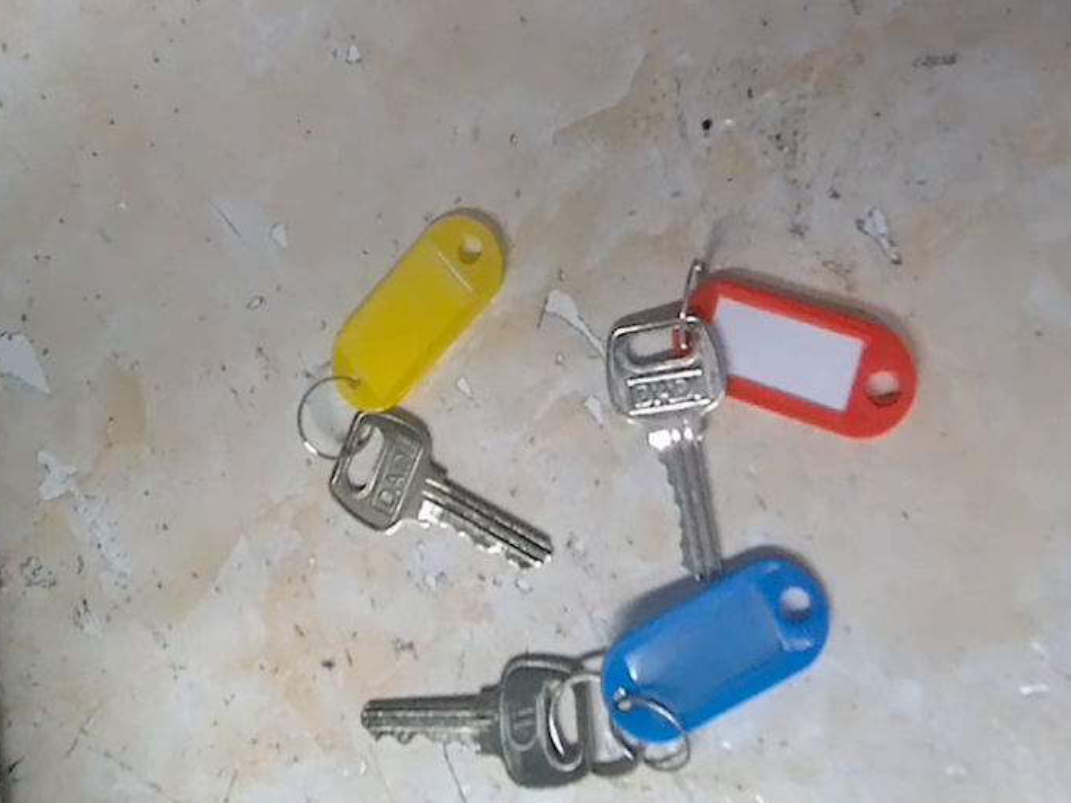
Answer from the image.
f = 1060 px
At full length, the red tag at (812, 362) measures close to 4 centimeters.
